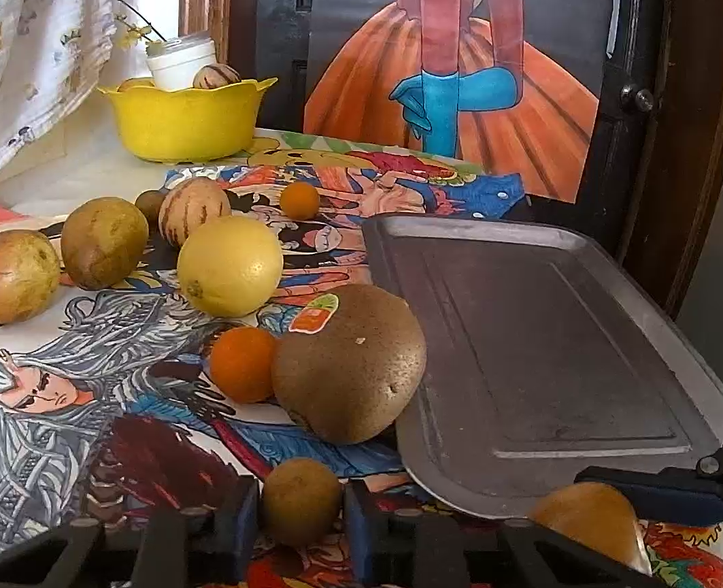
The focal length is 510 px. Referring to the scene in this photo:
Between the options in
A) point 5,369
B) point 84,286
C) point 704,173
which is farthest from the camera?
point 704,173

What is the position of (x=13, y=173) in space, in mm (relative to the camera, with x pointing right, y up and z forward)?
(-338, 134, 407)

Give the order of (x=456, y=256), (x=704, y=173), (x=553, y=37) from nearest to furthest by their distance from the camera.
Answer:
(x=456, y=256), (x=704, y=173), (x=553, y=37)

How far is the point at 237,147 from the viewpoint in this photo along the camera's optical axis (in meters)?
0.593

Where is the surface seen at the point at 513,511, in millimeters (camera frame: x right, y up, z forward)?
(54, -73, 157)

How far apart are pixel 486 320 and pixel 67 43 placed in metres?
0.482

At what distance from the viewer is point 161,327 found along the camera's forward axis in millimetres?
248

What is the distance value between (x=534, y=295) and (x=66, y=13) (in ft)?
1.710

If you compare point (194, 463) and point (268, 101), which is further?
point (268, 101)

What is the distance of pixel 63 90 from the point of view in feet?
1.416

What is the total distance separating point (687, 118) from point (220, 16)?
2.780 ft

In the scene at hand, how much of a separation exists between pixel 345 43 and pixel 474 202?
0.559 metres

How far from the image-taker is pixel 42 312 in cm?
23.9

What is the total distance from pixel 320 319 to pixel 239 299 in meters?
0.081

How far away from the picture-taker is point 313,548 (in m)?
0.148

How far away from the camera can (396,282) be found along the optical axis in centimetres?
30.2

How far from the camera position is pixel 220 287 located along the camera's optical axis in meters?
0.244

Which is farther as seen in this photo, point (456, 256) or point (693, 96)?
point (693, 96)

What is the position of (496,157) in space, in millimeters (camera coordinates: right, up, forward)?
(280, 283, 987)

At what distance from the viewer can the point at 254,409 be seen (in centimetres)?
20.2

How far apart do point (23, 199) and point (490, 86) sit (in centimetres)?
83.0

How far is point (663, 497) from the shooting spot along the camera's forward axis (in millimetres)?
131

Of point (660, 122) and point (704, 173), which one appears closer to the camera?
point (704, 173)
